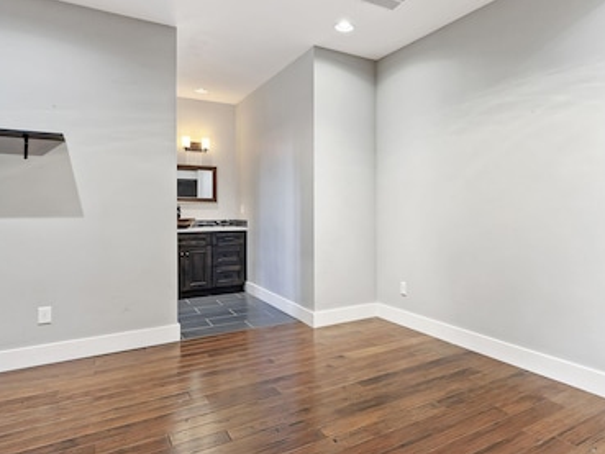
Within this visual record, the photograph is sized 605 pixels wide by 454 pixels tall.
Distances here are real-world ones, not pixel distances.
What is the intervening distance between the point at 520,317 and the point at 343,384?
1396 millimetres

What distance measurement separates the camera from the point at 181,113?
6.48 m

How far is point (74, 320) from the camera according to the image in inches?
149

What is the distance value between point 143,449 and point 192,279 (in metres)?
3.70

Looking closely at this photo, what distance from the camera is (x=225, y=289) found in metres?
6.17

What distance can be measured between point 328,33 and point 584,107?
2407 millimetres

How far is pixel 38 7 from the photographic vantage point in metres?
3.63

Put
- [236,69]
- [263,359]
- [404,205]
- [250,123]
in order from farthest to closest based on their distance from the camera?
1. [250,123]
2. [236,69]
3. [404,205]
4. [263,359]

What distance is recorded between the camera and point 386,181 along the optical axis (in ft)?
14.4

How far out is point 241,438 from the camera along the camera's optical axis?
2.31 meters

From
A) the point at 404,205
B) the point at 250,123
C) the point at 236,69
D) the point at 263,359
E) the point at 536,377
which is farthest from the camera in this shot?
the point at 250,123

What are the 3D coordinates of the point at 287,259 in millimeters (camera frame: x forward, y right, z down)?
(4924, -108, 370)

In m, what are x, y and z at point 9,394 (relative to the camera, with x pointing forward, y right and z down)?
(3.17, -1.82, 1.07)

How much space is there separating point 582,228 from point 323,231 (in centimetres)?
246

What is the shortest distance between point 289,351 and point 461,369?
1.42 meters

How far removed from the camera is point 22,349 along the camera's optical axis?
3643mm

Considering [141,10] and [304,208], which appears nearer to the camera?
[141,10]

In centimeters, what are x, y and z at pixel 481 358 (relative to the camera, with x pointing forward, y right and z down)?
(313, 144, 105)

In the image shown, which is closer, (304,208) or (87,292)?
(87,292)

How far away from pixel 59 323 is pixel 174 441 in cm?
187

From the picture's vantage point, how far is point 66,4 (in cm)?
370

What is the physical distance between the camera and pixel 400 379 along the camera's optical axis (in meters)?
2.87

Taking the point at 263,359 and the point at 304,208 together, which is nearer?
the point at 263,359
